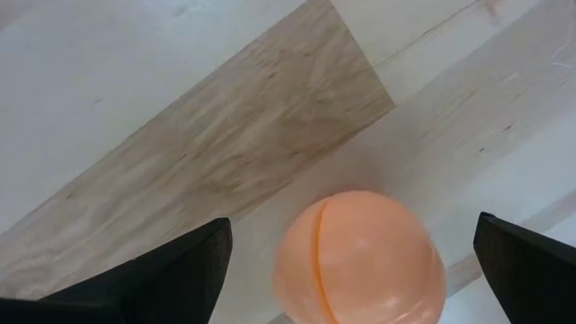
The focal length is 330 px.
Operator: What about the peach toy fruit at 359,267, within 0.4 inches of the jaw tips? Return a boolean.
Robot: False
